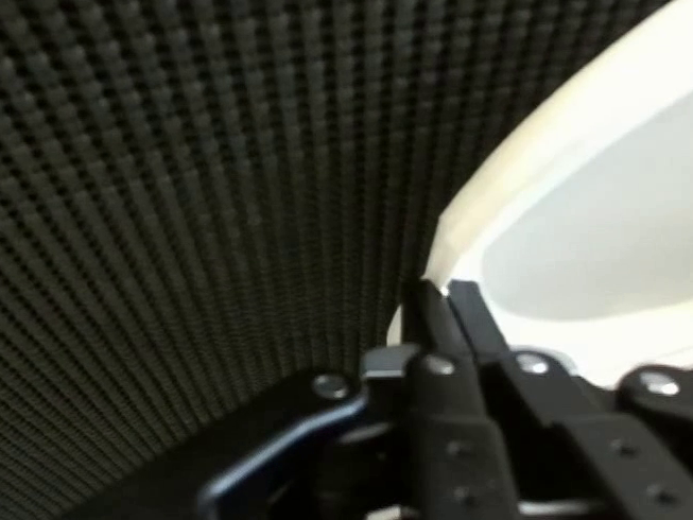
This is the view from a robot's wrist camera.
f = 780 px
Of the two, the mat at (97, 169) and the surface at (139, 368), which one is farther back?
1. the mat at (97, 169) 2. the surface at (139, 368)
2
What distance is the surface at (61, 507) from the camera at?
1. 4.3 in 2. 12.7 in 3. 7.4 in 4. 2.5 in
2
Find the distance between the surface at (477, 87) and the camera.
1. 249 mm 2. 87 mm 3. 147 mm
3
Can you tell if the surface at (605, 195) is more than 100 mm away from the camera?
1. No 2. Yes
2
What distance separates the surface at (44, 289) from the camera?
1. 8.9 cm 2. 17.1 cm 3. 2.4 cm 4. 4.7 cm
2
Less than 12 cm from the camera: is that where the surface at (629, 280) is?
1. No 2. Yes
1
